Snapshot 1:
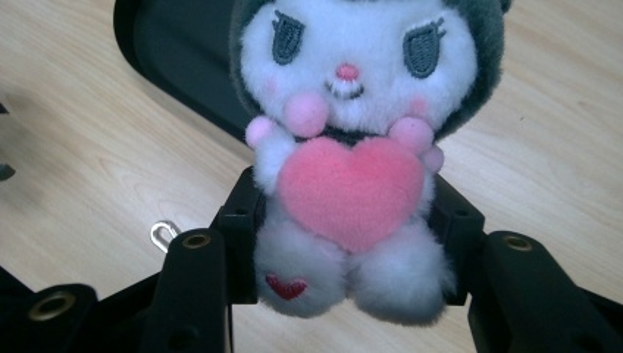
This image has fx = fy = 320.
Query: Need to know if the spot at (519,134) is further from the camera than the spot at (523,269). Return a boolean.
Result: true
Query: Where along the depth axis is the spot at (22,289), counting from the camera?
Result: 0.309 metres
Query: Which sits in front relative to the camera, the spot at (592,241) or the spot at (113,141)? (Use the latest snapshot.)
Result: the spot at (592,241)
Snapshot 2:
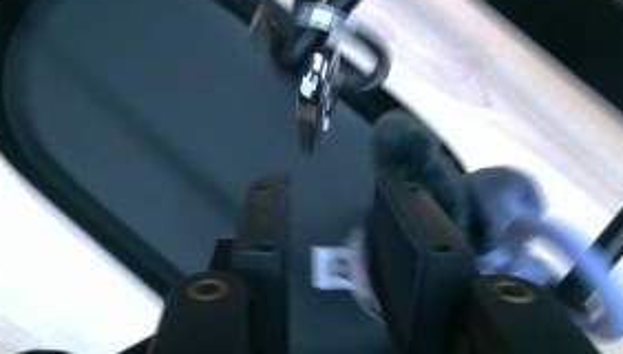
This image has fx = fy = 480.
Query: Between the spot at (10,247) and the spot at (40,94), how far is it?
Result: 0.089 metres
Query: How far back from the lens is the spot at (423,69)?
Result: 0.287 metres
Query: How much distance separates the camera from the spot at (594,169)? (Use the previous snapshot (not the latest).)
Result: 0.281 metres
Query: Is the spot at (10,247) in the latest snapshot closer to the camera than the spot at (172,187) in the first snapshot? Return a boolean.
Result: true
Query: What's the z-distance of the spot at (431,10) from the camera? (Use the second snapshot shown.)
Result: 0.291 metres
